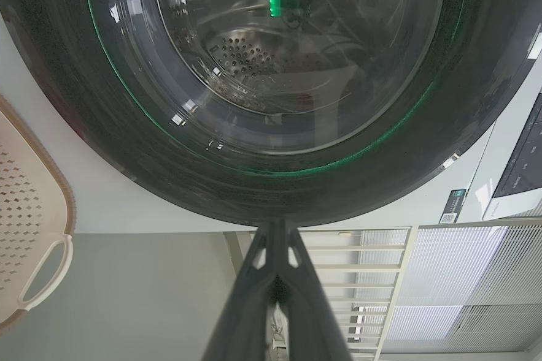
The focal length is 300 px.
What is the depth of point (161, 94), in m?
0.35
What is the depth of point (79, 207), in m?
0.48
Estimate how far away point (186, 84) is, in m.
0.37
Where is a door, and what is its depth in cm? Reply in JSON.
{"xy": [86, 118], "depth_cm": 32.4}
